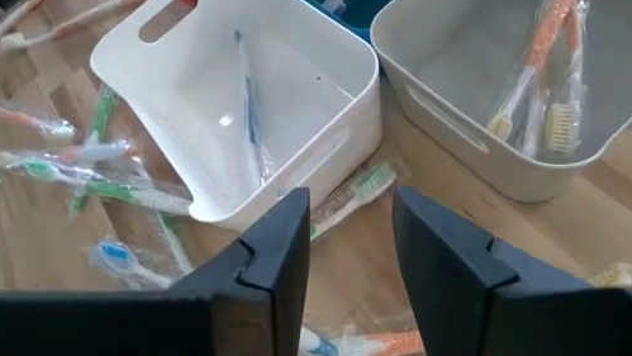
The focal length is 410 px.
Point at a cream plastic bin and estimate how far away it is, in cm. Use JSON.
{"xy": [176, 75], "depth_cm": 36.3}
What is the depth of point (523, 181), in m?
0.212
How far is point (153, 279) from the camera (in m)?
0.280
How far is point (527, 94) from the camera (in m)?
0.256
